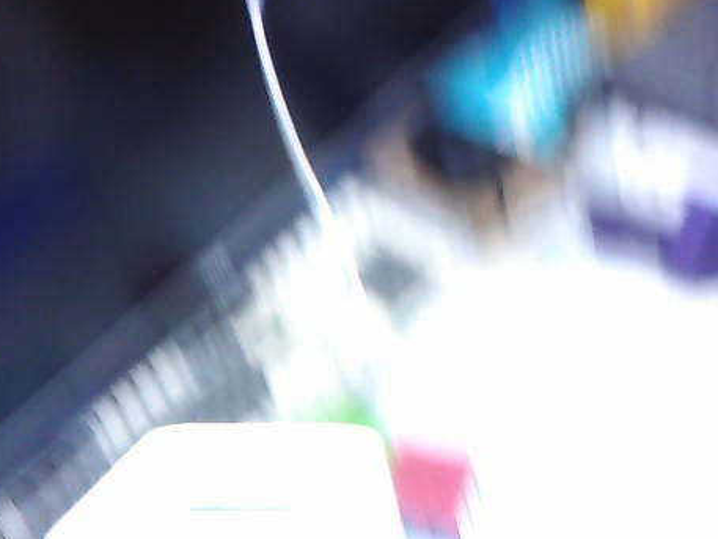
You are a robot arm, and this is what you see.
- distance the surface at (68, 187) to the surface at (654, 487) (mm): 404
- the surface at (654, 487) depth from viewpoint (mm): 471
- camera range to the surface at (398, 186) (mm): 710
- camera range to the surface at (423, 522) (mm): 452
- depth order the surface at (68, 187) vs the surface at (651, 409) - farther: surface at (651, 409)
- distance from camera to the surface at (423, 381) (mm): 570
